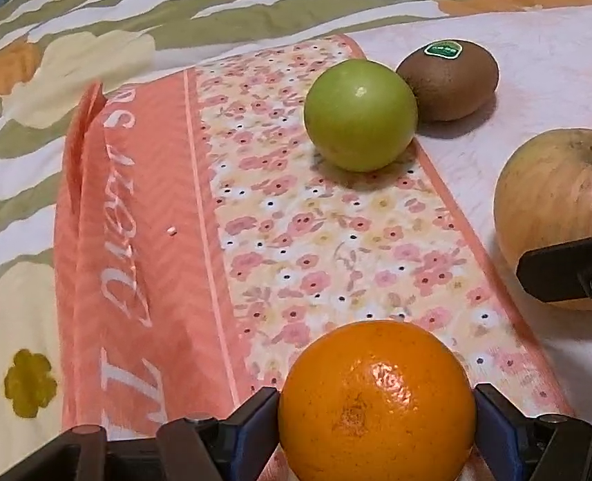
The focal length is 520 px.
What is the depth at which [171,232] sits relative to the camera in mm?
243

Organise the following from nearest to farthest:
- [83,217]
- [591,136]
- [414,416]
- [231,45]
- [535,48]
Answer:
[414,416] → [591,136] → [83,217] → [535,48] → [231,45]

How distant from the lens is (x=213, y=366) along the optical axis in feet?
0.642

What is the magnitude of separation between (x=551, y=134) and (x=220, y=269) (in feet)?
0.478

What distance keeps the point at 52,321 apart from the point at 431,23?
431mm

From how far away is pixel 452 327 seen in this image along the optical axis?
0.619 ft

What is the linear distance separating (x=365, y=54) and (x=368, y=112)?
11.8cm

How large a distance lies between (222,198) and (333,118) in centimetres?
6.9

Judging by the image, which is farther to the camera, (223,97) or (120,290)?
(223,97)

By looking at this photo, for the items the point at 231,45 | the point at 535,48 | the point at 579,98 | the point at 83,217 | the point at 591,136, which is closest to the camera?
the point at 591,136

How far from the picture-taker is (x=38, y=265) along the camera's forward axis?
52.6cm

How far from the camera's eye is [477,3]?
0.691 metres

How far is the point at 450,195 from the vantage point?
23.1 centimetres

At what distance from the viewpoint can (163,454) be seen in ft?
0.293

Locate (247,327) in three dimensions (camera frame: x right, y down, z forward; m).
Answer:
(-0.020, 0.034, 0.203)

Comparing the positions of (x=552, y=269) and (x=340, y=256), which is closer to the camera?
(x=552, y=269)

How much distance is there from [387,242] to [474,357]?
6.4cm

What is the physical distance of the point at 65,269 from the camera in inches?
6.86

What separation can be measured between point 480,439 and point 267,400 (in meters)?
0.059

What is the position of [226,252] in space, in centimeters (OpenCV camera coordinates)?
(-3.1, 0.5, 23.0)

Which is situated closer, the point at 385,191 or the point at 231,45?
the point at 385,191

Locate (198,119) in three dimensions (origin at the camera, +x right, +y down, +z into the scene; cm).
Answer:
(-5.9, -7.1, 29.7)

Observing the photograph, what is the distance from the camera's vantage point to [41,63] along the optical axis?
764 millimetres
